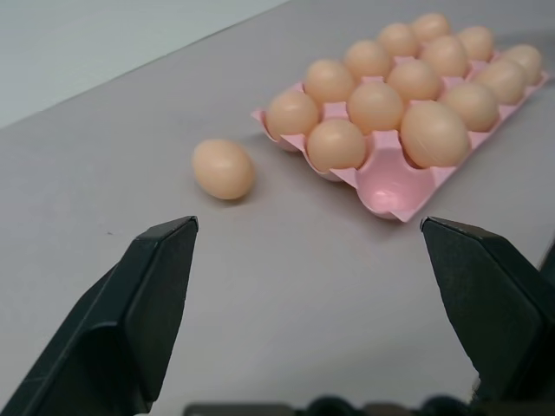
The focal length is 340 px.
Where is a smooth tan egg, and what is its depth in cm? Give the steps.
Pixel: (336, 145)
Edges: (332, 119), (339, 168)
Size in the image = √((339 - 332)² + (168 - 119)²) = 49 px
Actual size ≈ 3.2 cm
Depth = focal length × actual size / size in the image = 340 × 3.2 / 49 = 22.2 cm
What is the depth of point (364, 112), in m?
0.23
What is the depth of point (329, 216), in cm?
21.7
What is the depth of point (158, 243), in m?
0.07
